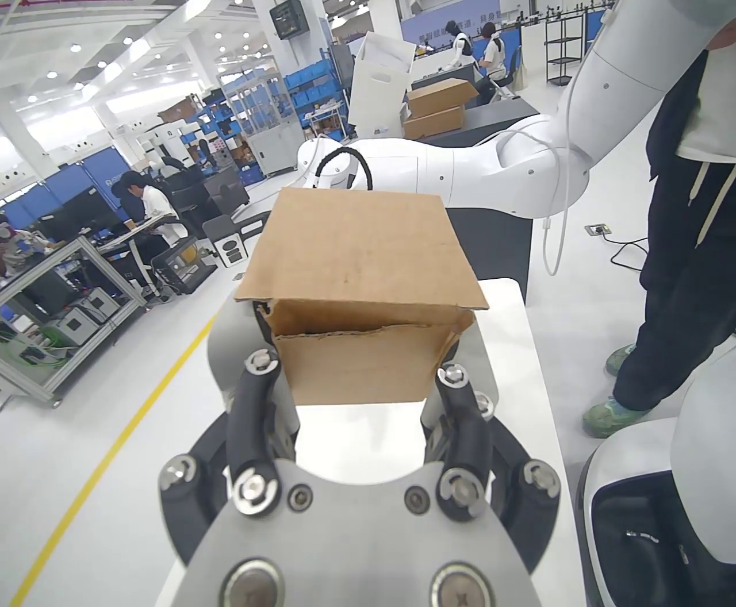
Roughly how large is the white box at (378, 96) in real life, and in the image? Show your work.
Physical size: about 35.5 cm
Edges: (374, 130), (387, 36)
Size in pixels = sqrt((387 - 374)^2 + (130 - 36)^2) = 95 px
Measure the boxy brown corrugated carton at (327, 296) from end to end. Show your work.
Physical size: about 8.5 cm
Edges: (236, 294), (485, 301)
Size in pixels = sqrt((485 - 236)^2 + (301 - 294)^2) = 249 px
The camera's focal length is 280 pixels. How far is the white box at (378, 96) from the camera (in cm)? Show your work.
Distance from the camera = focal length * physical size / size in pixels = 280 * 35.5 / 95 = 104.6 cm
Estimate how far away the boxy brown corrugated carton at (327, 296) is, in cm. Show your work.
Distance from the camera = focal length * physical size / size in pixels = 280 * 8.5 / 249 = 9.6 cm
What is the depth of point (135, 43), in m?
5.097
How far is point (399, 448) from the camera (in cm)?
46.2
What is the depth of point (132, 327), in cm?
275.4
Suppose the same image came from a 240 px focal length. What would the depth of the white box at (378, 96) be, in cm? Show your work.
Distance from the camera = focal length * physical size / size in pixels = 240 * 35.5 / 95 = 89.7 cm
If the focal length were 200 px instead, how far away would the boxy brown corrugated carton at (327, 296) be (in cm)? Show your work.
Distance from the camera = focal length * physical size / size in pixels = 200 * 8.5 / 249 = 6.8 cm
